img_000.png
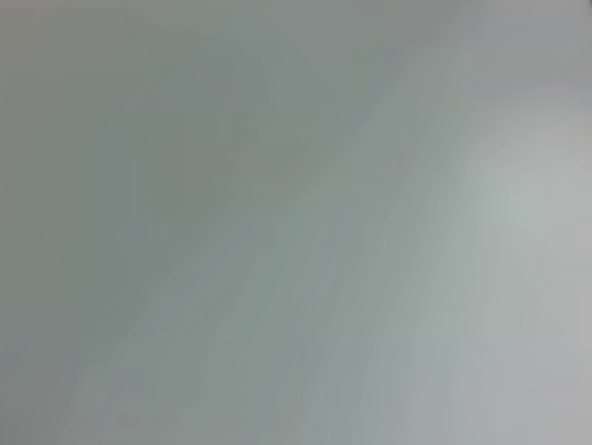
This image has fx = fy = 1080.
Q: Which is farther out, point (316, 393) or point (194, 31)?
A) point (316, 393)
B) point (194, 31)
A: B)
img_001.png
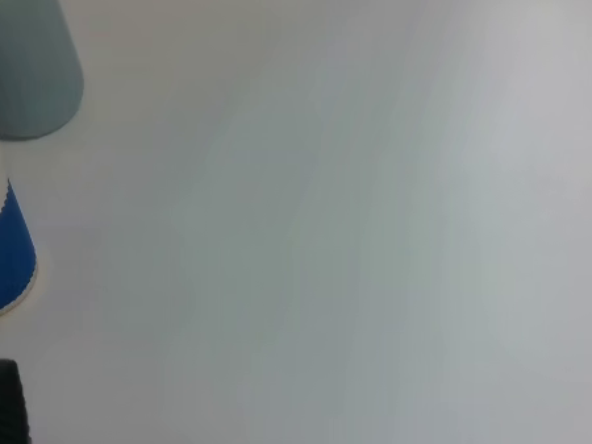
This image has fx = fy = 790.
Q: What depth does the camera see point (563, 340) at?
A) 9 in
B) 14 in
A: B)
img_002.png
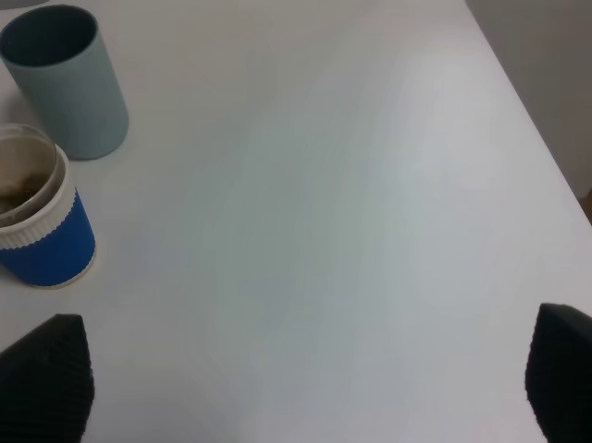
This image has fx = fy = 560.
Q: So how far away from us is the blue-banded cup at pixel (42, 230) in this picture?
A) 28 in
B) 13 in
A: B)
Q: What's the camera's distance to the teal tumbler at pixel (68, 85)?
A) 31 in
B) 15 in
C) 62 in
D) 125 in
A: B)
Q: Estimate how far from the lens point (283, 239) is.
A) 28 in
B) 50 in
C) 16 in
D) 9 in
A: C)
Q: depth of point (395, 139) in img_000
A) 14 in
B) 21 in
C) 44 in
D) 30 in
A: B)
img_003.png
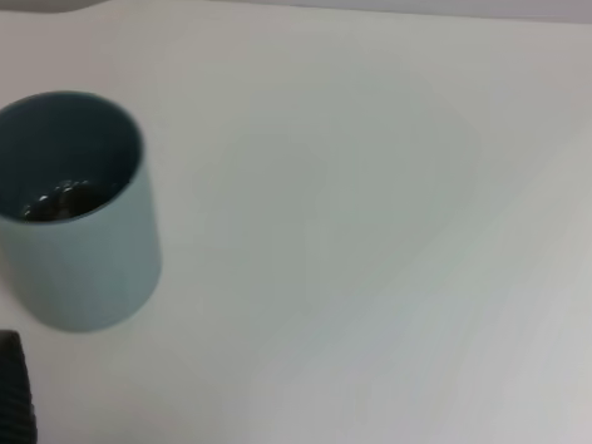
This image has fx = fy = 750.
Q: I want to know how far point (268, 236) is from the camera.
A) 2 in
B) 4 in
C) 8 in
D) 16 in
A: D)
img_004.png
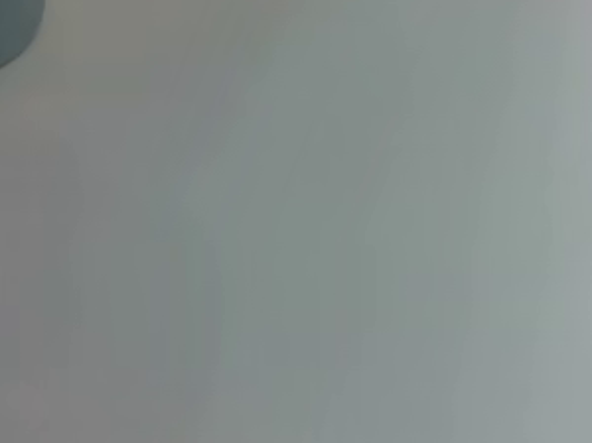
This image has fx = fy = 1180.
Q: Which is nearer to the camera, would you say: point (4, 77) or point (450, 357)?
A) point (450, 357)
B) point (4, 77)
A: A)
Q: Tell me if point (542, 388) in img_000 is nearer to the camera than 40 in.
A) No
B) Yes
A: B)
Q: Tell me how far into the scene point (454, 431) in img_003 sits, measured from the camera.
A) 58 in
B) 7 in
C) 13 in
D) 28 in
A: C)
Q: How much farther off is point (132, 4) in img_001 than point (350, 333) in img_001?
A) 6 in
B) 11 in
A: A)
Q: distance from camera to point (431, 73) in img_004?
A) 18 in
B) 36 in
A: A)
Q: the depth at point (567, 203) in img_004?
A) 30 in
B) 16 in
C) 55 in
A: B)
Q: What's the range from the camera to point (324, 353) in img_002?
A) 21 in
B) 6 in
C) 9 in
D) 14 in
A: D)
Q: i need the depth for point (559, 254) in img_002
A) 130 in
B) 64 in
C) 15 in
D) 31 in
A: C)
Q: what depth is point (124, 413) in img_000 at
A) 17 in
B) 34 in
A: A)
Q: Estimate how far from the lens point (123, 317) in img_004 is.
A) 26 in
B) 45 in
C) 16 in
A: C)
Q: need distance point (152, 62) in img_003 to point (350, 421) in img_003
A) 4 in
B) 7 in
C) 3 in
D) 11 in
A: D)
